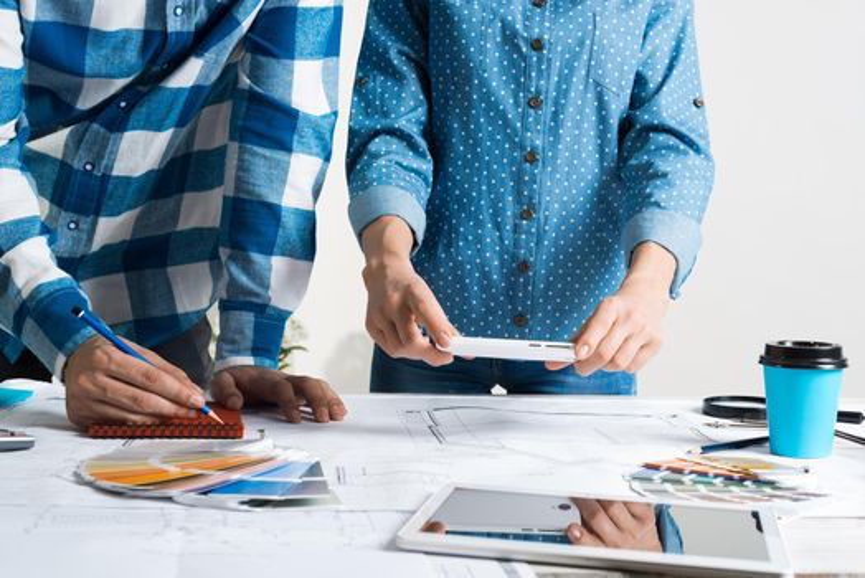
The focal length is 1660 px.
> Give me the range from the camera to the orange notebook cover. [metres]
1.51 m.
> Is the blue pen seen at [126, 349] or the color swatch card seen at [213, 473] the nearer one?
The color swatch card.
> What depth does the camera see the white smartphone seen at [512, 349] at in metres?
1.46 m.
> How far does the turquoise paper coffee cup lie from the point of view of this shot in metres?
1.49 m.
